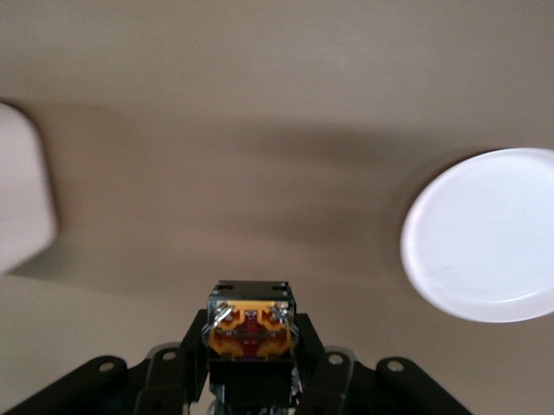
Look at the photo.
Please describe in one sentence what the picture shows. A black gripper holds a small, partly transparent component with orange and red parts above a plain beige-grey surface, with a white rounded object at the left and a white circular object at the right.
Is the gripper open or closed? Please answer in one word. Closed
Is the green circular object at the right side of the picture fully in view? No; it is white and partly cut off.
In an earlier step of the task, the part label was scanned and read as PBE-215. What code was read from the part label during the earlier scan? The code read from the part label was PBE-215.
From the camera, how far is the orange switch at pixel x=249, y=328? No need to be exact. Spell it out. one hundred twenty-eight millimetres
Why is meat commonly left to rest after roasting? Resting allows the meat to retain more of its juices when it is carved.
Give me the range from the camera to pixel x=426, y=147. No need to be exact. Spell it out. three hundred twenty-five millimetres
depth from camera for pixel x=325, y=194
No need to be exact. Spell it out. three hundred sixty millimetres
